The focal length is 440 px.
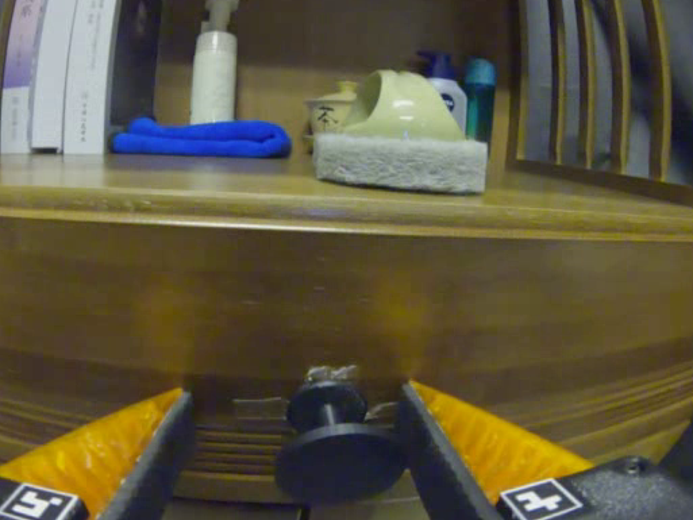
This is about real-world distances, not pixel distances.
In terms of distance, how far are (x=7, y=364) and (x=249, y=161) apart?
0.695 ft

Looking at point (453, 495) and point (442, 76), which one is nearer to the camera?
point (453, 495)

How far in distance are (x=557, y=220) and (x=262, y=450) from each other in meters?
0.14

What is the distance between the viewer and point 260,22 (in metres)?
0.39

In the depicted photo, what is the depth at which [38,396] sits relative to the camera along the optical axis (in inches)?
4.96

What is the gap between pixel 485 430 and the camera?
0.12 meters

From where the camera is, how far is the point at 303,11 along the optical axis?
395mm

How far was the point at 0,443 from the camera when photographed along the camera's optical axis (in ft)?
0.42

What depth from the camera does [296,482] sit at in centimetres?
11.1

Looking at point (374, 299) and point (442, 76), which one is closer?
point (374, 299)

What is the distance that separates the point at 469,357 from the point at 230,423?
0.09 metres

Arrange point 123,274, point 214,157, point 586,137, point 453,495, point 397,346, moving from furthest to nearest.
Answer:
1. point 586,137
2. point 214,157
3. point 397,346
4. point 123,274
5. point 453,495

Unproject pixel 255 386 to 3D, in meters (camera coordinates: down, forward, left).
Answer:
(0.049, 0.138, 0.029)

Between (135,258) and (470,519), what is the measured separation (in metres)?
0.12

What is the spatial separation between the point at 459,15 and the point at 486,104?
13.2 cm

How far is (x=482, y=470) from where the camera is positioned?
95 millimetres

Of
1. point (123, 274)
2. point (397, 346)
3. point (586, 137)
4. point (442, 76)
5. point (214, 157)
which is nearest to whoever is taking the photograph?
point (123, 274)

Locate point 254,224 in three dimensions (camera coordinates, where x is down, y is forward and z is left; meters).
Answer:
(-0.011, 0.123, 0.026)

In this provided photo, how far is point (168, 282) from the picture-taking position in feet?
0.40

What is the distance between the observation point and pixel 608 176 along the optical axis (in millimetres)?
317

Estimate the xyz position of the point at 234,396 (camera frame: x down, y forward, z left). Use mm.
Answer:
(54, 138, 36)

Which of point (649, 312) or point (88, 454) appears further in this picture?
point (649, 312)

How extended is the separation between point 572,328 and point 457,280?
0.06 m
